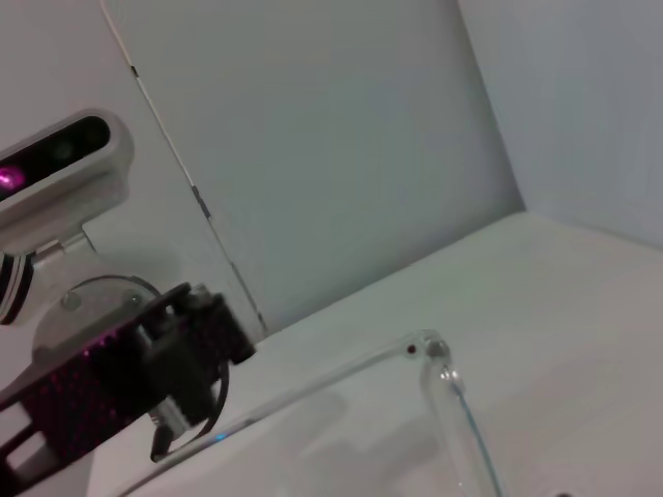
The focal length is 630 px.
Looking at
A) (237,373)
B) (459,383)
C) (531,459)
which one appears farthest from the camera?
(237,373)

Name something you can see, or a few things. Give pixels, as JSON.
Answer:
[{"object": "clear frame hinge", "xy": [429, 352]}]

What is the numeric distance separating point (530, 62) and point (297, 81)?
0.805ft

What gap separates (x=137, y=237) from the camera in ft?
2.213

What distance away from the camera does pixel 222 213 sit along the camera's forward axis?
2.289 ft

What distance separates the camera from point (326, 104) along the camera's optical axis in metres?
0.704

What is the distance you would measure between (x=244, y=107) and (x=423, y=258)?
0.963 ft

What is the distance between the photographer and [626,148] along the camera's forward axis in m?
0.577

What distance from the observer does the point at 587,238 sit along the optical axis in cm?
68.2

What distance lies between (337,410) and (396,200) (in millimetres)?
301

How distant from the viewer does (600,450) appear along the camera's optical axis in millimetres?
400

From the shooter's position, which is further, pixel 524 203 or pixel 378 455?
pixel 524 203

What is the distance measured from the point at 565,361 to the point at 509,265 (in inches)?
8.18

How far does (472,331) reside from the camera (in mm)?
589

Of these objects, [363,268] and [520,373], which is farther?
[363,268]

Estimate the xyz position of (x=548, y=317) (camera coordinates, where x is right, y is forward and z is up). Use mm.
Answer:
(188, 565, -60)

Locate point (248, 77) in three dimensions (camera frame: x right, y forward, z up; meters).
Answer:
(-0.096, 0.669, 0.184)

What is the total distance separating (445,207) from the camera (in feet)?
2.587
